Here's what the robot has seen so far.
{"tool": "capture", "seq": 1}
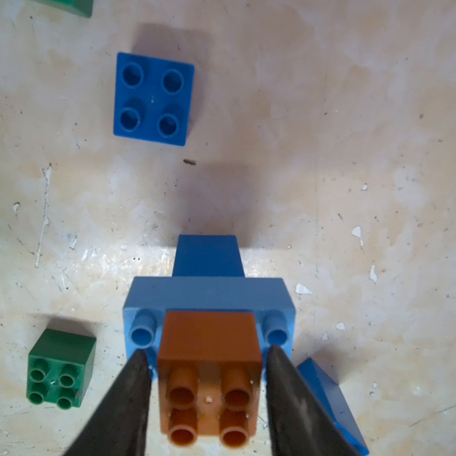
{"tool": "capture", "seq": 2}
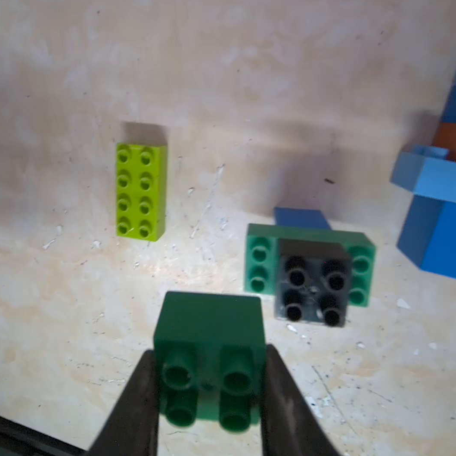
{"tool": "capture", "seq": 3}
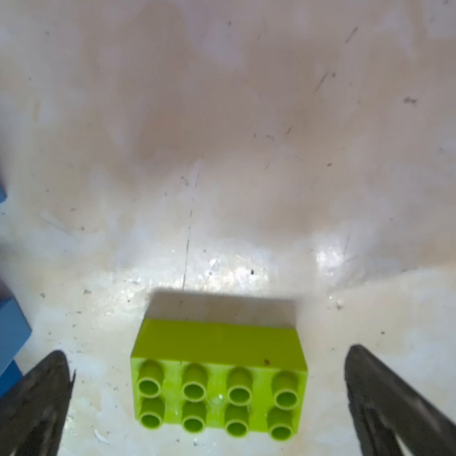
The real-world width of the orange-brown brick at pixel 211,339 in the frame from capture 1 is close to 0.029 meters.
